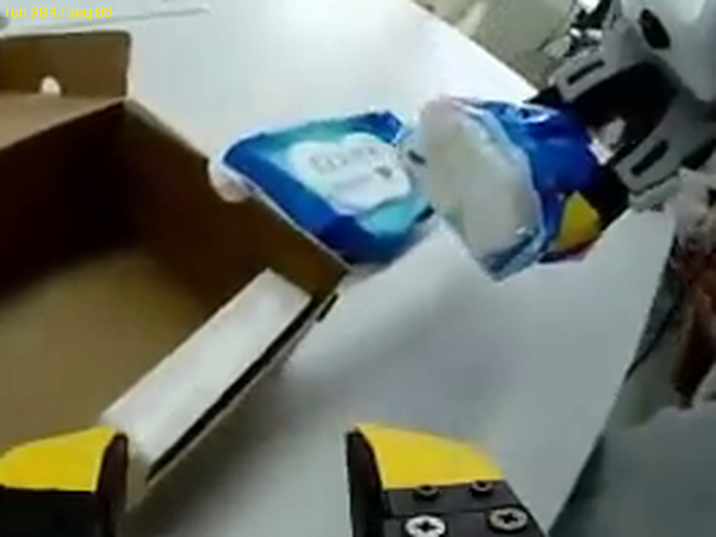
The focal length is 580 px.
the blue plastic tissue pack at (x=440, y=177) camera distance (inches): 11
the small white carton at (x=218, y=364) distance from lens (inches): 9
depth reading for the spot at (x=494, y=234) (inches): 10
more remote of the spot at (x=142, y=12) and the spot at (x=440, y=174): spot at (x=142, y=12)
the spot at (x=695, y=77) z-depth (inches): 9
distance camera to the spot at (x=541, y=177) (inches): 10
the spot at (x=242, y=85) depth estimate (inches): 20
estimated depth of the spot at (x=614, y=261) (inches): 23
